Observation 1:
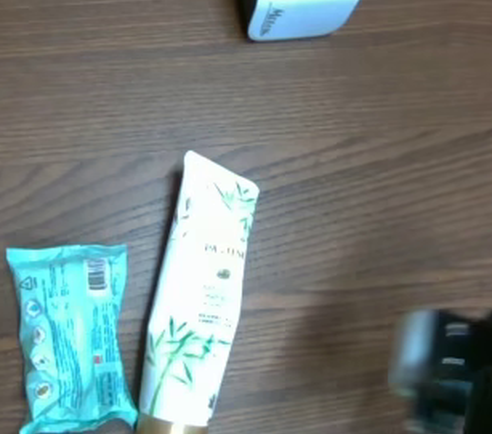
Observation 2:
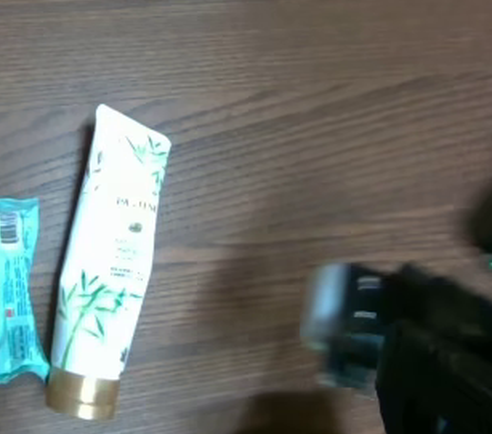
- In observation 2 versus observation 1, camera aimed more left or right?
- right
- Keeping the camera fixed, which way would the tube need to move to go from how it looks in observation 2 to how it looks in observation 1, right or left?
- right
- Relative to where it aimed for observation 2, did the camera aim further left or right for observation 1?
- left
